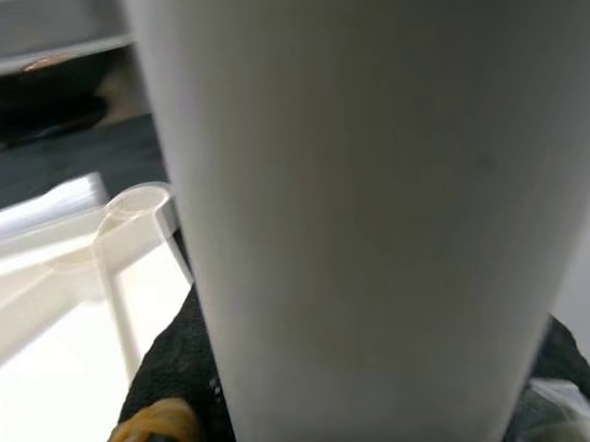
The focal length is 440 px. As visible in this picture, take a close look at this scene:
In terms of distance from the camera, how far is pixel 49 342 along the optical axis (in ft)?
0.85

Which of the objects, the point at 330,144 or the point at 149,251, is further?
the point at 149,251

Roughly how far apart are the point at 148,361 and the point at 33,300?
0.869 ft

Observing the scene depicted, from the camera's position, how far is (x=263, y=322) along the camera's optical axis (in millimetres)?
60

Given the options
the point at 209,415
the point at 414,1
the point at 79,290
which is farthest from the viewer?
the point at 79,290

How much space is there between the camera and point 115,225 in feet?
1.10

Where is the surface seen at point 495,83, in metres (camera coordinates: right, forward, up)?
(0.019, 0.041, 0.013)

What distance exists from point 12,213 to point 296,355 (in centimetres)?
36.8

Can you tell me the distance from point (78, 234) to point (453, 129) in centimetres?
35.9

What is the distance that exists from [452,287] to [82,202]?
0.36m

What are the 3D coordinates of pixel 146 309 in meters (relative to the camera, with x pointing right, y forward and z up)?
(-0.091, 0.268, -0.054)

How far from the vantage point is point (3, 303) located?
0.28 meters

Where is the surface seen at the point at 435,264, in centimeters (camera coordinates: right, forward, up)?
(1.6, 5.1, -0.5)

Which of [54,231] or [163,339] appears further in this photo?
[54,231]

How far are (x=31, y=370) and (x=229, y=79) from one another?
10.46 inches

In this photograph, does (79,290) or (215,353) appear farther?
(79,290)

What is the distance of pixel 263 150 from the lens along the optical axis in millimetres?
47

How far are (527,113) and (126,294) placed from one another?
27.8cm

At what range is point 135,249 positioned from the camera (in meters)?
0.32

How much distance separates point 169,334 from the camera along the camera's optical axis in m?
0.07

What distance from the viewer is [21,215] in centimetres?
34.9

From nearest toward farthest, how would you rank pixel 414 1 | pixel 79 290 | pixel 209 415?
pixel 414 1 → pixel 209 415 → pixel 79 290

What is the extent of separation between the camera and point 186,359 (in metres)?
0.07
